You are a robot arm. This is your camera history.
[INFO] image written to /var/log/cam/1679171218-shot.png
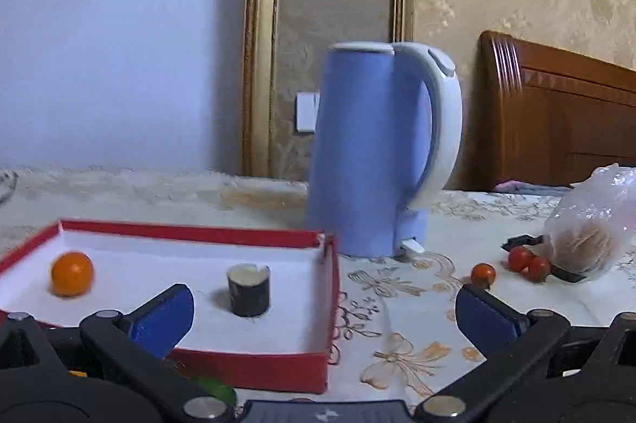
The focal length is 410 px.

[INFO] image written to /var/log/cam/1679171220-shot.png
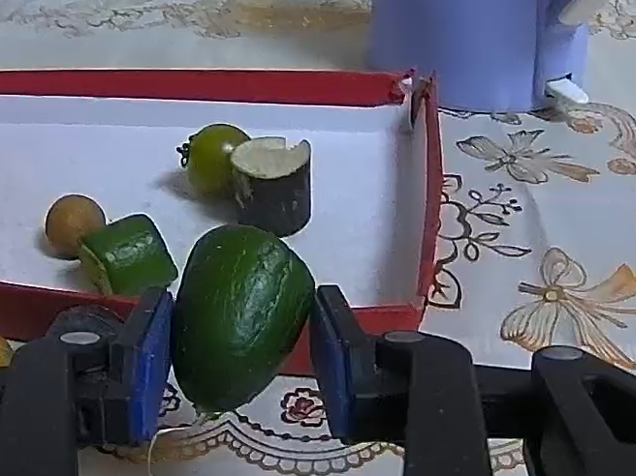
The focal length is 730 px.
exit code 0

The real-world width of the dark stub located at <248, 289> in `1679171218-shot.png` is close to 3.2cm.
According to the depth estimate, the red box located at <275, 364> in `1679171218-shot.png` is 22.6cm from the camera.
